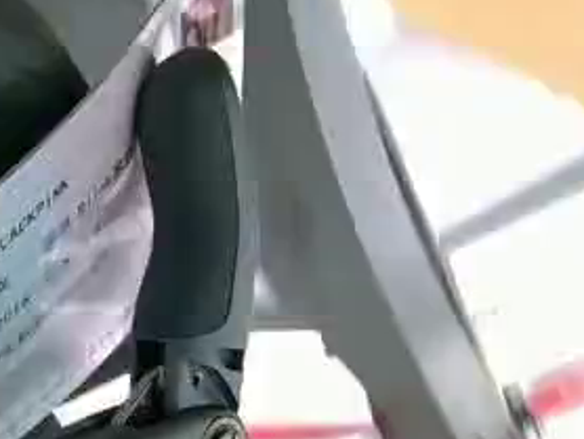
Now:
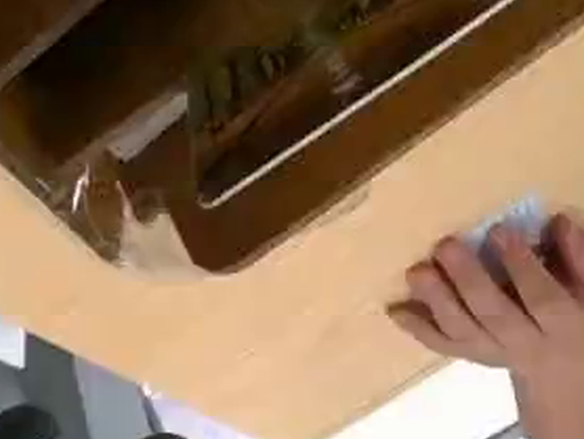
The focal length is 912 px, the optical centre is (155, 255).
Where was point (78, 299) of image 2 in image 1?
out of view
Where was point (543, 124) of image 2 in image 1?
out of view
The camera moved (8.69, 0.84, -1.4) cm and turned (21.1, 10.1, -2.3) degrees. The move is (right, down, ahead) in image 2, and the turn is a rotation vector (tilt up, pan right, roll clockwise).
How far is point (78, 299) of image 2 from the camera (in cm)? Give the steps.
Match in image 1: out of view, so can't triangulate
Depth: about 42.0 cm
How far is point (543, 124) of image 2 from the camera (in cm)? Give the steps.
Match in image 1: out of view, so can't triangulate
Depth: about 44.1 cm
